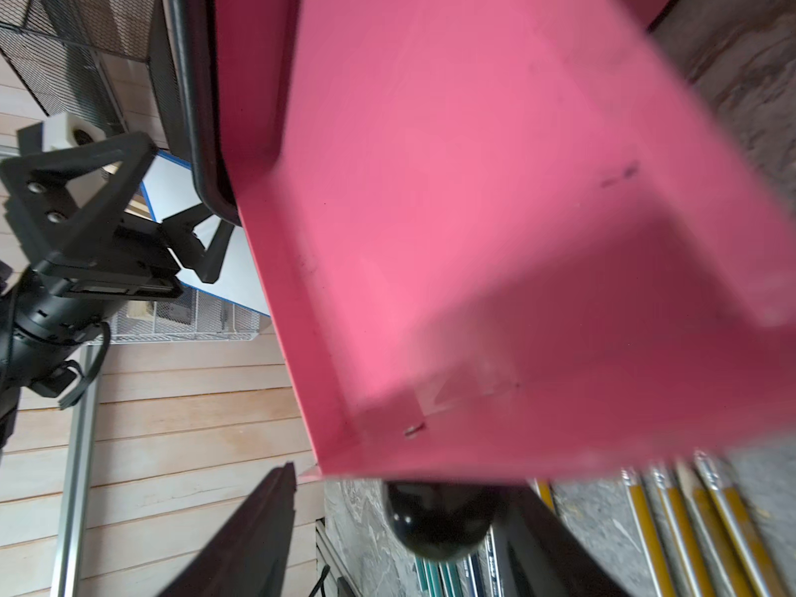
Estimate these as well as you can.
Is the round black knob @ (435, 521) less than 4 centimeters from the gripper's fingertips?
Yes.
